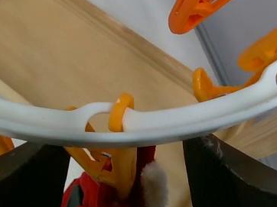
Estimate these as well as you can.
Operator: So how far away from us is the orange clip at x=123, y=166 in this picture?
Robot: 11.3 centimeters.
